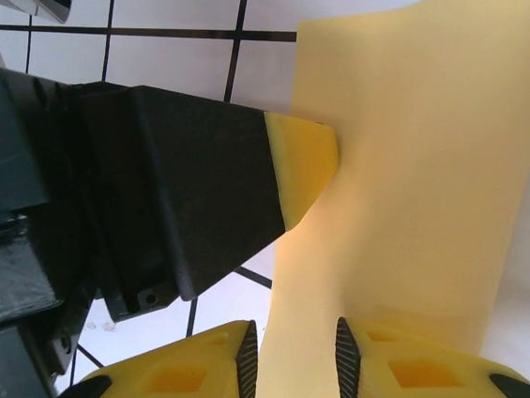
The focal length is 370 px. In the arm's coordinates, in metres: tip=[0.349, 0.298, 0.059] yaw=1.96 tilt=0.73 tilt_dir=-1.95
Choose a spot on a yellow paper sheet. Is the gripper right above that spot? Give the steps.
Yellow paper sheet: pixel (431, 88)
Where the gripper would land: (368, 297)
Offset right in the picture ≈ 0.023 m
Offset up in the picture ≈ 0.070 m
Picture right, in the arm's axes = (cos(yaw), sin(yaw)) = (cos(1.96), sin(1.96)) = (-0.379, 0.925)
Picture up, in the arm's axes = (-sin(yaw), cos(yaw)) = (-0.925, -0.379)
Move = offset right × picture right + offset up × picture up = 0.023 × (-0.379, 0.925) + 0.070 × (-0.925, -0.379) = (-0.073, -0.005) m
New position = tip + move = (0.349, 0.298) + (-0.073, -0.005) = (0.276, 0.293) m
Length of the move = √((-0.073)² + (-0.005)²) = 0.073 m
Lined up (within 0.02 m)? 0.073 ≥ 0.02, so no
